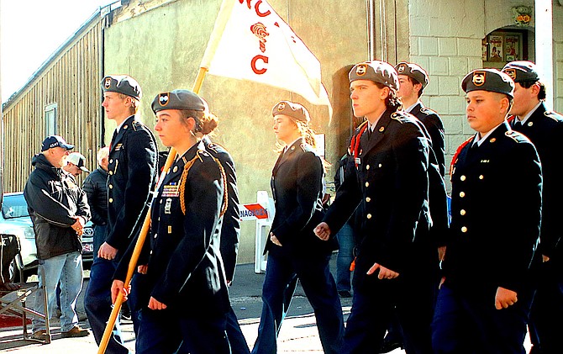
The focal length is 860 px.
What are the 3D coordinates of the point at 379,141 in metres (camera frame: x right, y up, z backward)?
(0.56, 0.20, -4.89)

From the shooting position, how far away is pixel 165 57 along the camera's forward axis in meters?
16.7

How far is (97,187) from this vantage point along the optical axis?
863cm

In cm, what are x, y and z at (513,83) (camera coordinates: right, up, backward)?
(134, 54, -493)

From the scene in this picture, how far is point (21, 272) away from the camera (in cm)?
821

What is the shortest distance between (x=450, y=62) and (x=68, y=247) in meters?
5.68

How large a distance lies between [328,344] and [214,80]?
369 inches

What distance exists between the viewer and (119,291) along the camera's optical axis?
4879mm

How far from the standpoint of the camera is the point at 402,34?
11.5 meters

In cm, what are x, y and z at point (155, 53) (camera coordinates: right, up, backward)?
(-252, 246, -1708)

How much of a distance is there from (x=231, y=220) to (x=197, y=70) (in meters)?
10.1

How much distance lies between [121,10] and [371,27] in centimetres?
806

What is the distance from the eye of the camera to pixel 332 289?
611 centimetres

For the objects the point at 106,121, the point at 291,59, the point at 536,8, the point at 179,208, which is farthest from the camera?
the point at 106,121

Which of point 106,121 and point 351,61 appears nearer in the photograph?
point 351,61

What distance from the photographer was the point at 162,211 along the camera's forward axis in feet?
15.1

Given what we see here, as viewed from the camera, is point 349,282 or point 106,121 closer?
point 349,282

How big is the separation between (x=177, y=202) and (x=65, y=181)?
460cm

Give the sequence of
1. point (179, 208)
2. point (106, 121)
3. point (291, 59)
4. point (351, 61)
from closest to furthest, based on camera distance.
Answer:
point (179, 208), point (291, 59), point (351, 61), point (106, 121)

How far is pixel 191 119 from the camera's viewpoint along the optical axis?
4816 mm

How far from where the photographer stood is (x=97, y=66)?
19.7 meters

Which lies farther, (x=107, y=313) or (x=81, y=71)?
(x=81, y=71)

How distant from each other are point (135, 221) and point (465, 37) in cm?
720
